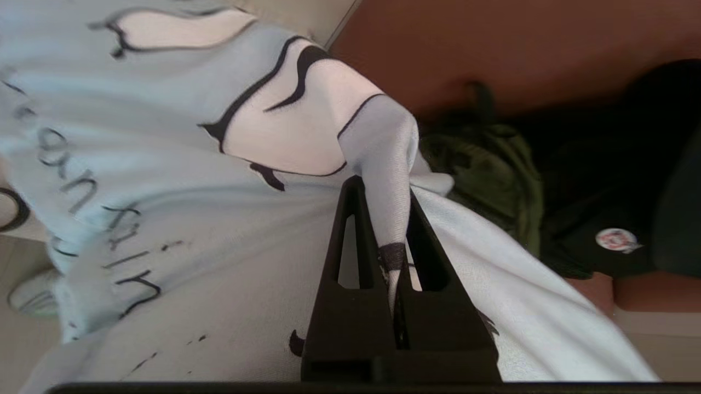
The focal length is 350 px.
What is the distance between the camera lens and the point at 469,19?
1.491 feet

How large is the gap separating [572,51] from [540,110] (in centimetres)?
14.6

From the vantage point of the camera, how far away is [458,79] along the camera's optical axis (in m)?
0.572

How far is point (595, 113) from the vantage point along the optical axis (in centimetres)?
54.0

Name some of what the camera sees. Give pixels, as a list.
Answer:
- penguin pillow (181, 180)

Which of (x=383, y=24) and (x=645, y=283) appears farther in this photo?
(x=645, y=283)

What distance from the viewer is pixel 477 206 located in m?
0.634

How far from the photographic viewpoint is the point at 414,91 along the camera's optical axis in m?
0.647

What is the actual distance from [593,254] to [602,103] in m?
0.264

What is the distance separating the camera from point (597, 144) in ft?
1.737

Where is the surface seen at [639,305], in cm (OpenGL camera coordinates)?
(75.5, -28.4, -90.5)

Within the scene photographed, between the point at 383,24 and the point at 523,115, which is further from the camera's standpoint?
the point at 523,115

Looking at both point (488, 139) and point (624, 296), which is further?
point (624, 296)

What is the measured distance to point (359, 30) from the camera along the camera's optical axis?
1.794ft

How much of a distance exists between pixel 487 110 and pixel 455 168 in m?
0.112

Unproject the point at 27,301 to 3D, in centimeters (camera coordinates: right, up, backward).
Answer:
(-72.4, -23.7, -78.9)

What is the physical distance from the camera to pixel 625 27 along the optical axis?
1.293 feet

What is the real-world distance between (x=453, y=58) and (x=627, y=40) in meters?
0.211
